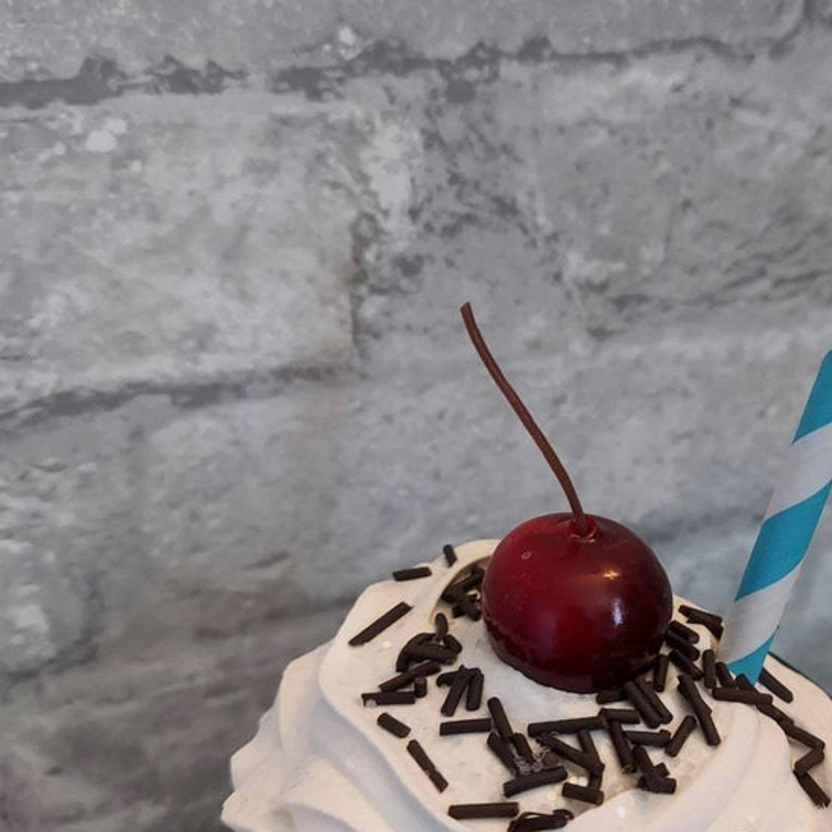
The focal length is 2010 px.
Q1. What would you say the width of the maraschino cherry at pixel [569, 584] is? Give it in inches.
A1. Roughly 0.7 inches

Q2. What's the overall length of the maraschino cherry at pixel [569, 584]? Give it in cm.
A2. Roughly 4.3 centimetres

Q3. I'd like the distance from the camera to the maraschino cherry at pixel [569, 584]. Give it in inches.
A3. Roughly 8.3 inches

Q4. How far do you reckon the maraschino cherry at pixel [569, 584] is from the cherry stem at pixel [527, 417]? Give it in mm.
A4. Roughly 19 millimetres

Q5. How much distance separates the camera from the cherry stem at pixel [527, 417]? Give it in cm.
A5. Roughly 21.6 centimetres

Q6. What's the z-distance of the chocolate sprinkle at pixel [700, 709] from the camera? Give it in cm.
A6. Roughly 21.2 centimetres

